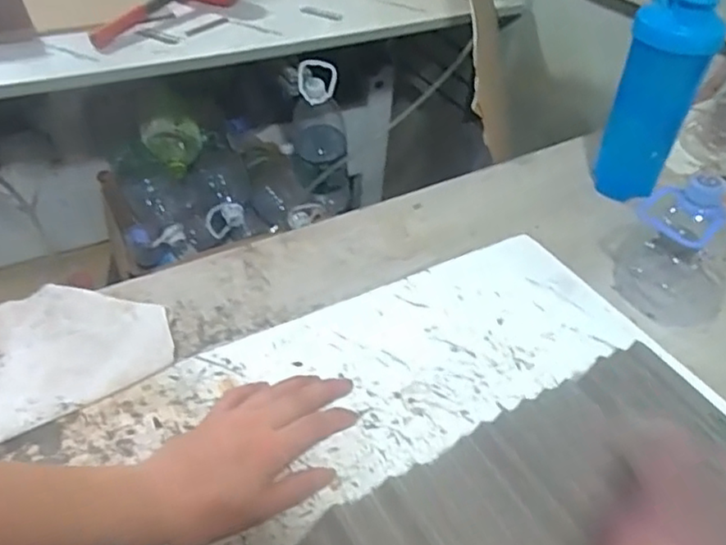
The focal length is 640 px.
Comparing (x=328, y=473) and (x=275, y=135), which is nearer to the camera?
(x=328, y=473)

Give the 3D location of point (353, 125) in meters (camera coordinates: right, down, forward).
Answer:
(-0.022, -0.376, 1.638)

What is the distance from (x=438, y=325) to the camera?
56.3cm

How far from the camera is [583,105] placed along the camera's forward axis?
1.23m

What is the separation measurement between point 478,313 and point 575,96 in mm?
822

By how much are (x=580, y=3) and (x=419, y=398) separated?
3.147 ft

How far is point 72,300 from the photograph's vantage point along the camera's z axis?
1.812ft

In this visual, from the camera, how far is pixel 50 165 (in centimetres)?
139.6

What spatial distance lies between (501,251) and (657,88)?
0.774 ft

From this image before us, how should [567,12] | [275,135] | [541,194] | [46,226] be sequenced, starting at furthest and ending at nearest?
[275,135], [46,226], [567,12], [541,194]

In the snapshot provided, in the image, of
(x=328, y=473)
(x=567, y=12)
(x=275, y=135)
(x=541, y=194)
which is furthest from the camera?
(x=275, y=135)

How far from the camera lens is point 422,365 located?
0.53m

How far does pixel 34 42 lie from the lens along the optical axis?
1074 mm

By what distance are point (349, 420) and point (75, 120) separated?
1.12m

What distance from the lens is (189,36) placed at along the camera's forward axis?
1124mm

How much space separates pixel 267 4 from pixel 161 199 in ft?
1.51

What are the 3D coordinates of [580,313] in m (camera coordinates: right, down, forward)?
(0.202, 0.038, 0.584)

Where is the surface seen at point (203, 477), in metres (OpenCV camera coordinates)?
(-0.097, 0.125, 0.392)

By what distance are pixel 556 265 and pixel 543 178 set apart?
16.3cm

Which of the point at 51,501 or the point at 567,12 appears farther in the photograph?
the point at 567,12

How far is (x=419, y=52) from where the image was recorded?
1518 mm

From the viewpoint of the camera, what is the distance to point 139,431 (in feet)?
1.53

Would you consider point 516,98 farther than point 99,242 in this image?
No
